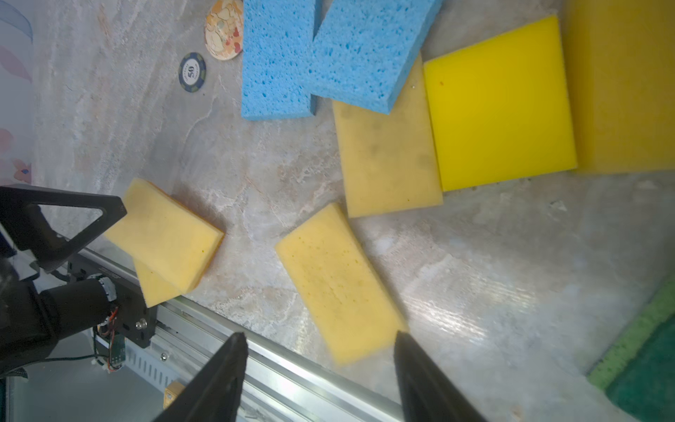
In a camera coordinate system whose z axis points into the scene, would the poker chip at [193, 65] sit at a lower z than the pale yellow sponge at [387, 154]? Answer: no
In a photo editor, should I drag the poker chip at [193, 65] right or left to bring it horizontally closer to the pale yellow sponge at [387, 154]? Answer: right
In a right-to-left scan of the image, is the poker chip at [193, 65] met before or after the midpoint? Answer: after
